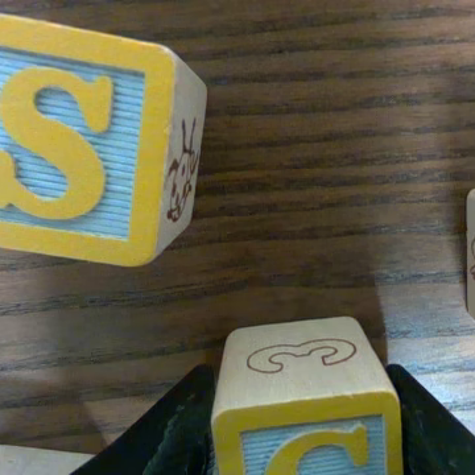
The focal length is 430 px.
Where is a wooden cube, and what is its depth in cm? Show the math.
Pixel: (306, 421)
Opposite edges: (217, 395), (396, 395)
Size in the image = 396 - 217 = 179 px
Real size ≈ 2.9 cm
Depth = focal length × real size / size in the image = 430 × 2.9 / 179 = 7.0 cm
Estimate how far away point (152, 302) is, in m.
0.092
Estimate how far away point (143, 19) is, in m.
0.081
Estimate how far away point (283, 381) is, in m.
0.072
